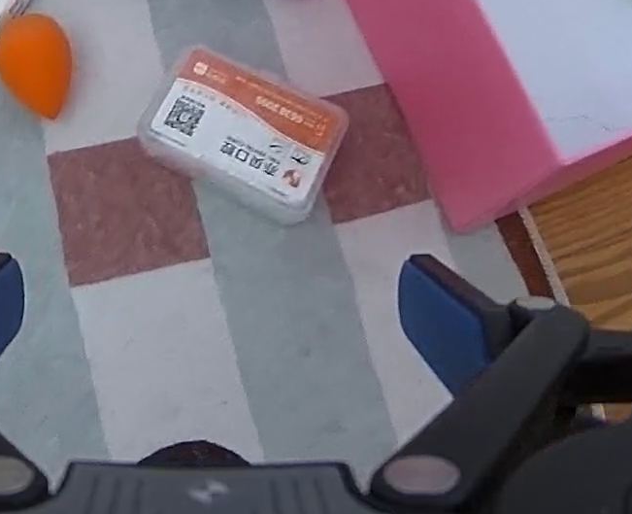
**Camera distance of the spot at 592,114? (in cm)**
approximately 41.5 centimeters

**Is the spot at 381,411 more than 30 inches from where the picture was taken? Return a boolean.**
false

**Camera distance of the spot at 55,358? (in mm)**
approximately 326 millimeters

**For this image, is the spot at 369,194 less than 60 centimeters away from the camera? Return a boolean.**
true

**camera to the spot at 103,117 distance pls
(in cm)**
approximately 35.3 centimeters

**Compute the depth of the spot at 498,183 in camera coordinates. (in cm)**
approximately 31.9 centimeters

